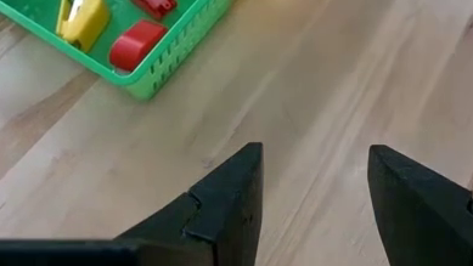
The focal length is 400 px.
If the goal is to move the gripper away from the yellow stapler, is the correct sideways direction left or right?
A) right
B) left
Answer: A)
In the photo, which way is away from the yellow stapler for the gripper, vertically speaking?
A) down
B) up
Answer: A)
